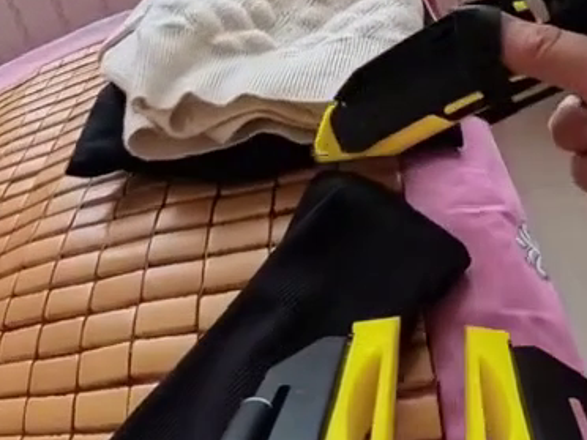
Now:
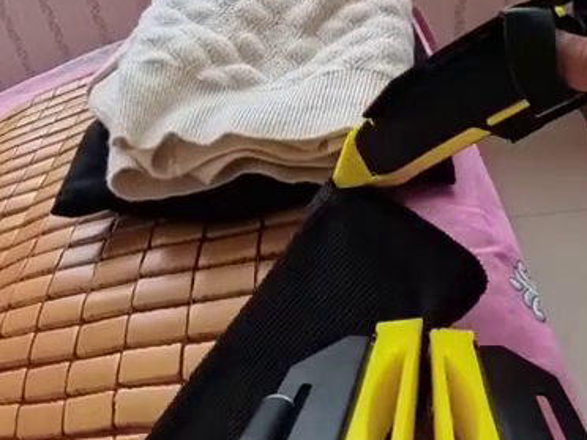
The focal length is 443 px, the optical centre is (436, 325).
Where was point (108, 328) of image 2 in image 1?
[123, 283]
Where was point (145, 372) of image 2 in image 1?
[162, 324]
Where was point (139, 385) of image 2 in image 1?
[156, 336]
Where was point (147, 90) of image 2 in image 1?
[165, 52]
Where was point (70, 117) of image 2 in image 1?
[78, 84]
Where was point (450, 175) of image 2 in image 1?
[457, 139]
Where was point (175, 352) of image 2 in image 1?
[192, 304]
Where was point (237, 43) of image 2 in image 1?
[250, 9]
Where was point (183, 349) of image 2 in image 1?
[199, 301]
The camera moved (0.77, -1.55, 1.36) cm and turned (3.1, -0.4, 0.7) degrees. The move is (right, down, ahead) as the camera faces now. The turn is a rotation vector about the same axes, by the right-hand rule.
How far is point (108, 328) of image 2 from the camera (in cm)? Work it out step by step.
Same point in image 1: (123, 283)
Lens distortion: too large to triangulate
Estimated depth ≈ 27.7 cm
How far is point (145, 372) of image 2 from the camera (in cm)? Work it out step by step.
Same point in image 1: (162, 324)
Lens distortion: too large to triangulate
Estimated depth ≈ 26.0 cm
